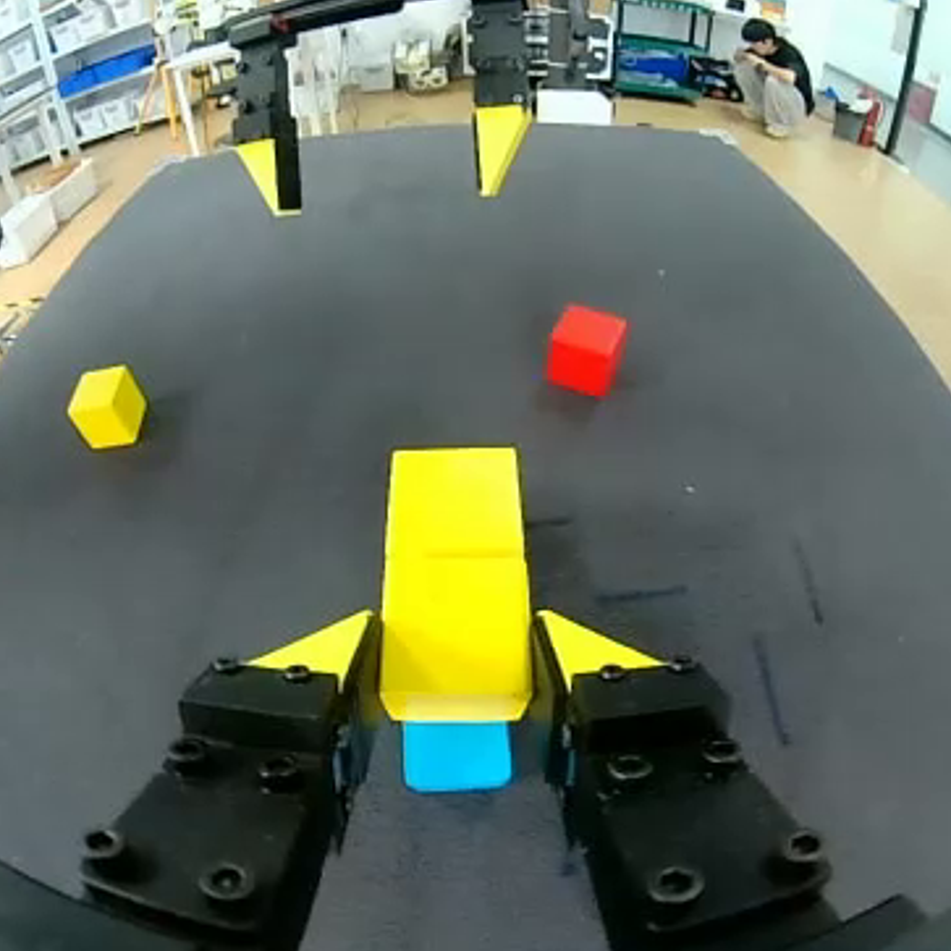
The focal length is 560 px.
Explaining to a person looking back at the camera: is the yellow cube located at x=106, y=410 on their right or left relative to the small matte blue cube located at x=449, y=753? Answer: Right
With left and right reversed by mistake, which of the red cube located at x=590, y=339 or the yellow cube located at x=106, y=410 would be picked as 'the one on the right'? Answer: The yellow cube
